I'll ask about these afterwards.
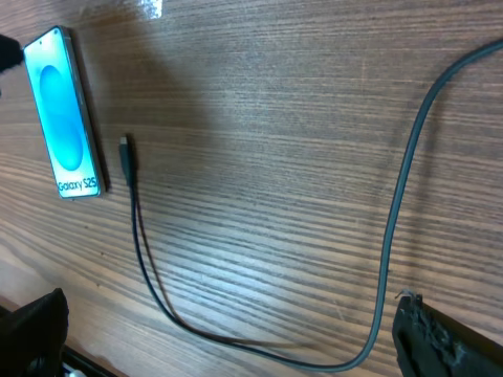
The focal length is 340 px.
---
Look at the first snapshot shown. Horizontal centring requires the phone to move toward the right.
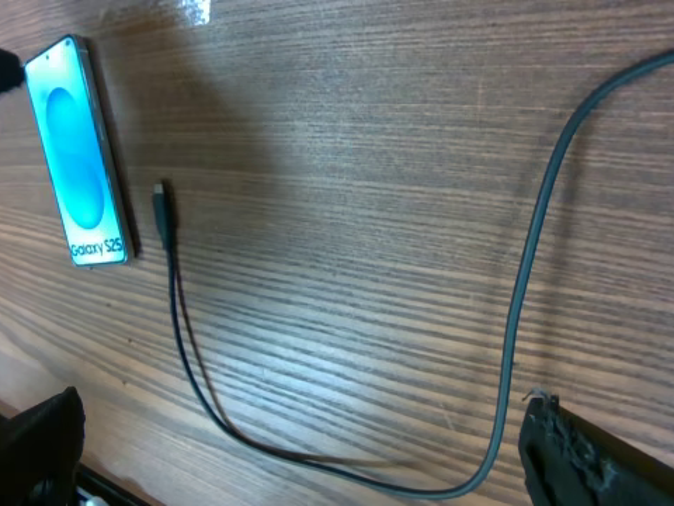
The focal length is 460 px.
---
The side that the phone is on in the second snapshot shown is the left.
